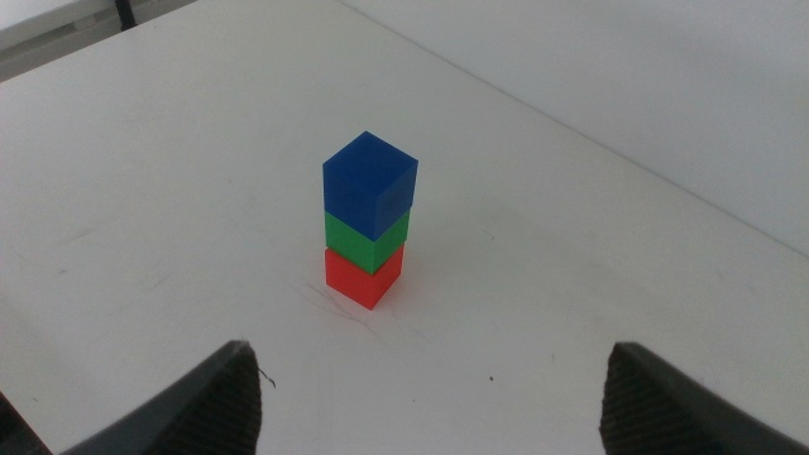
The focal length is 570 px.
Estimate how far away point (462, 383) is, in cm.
48.6
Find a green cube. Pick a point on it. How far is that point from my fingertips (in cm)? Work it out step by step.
Where the fingertips would meet: pixel (436, 378), depth ≈ 11.9 cm
Green cube: pixel (367, 252), depth ≈ 45.4 cm
Forward = object depth − fingertip depth = 45.4 − 11.9 = 33.5 cm
Right of the fingertips ≈ -3.6 cm
Down from the fingertips ≈ -1.1 cm
Total distance = √(forward² + right² + down²) = √(33.5² + (-3.6)² + (-1.1)²) = 33.7 cm
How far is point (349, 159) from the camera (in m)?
0.419
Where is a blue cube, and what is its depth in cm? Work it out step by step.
Position in the image: (369, 172)
Edge pixels: (344, 221), (391, 146)
Apparent size = √((391 − 344)² + (221 − 146)²) = 89 px
Actual size ≈ 6.7 cm
Depth = focal length × actual size ÷ apparent size = 570 × 6.7 ÷ 89 = 42.9 cm
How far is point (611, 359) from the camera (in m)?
0.116
